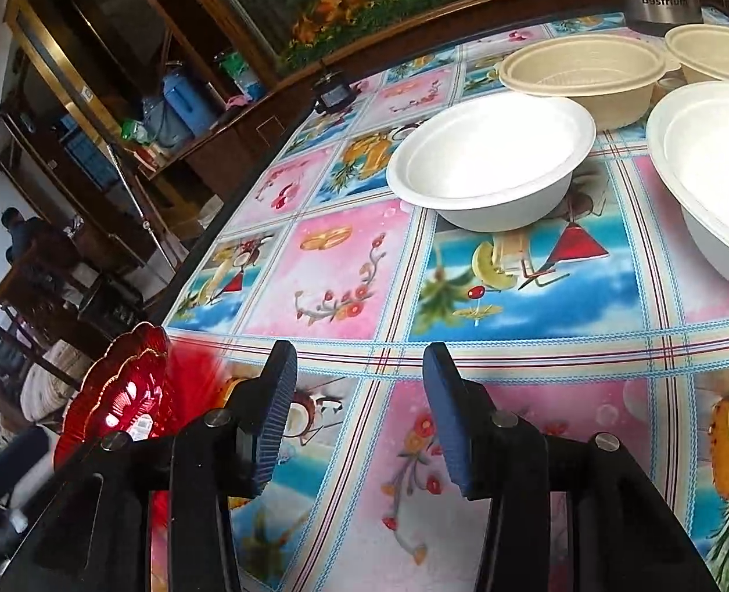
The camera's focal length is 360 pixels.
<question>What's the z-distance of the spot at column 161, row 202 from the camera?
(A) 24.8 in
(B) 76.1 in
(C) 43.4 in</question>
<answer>B</answer>
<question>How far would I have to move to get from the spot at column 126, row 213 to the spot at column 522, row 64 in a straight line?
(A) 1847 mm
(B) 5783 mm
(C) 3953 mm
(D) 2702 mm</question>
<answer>C</answer>
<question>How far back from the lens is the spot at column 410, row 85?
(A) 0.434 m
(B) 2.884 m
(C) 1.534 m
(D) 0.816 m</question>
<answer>A</answer>
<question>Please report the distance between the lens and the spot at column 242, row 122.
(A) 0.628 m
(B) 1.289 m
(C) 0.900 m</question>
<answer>B</answer>
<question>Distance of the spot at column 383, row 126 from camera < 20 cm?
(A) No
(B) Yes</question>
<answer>A</answer>
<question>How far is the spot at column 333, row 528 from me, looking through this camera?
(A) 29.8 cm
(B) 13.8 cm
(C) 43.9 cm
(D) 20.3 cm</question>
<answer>B</answer>
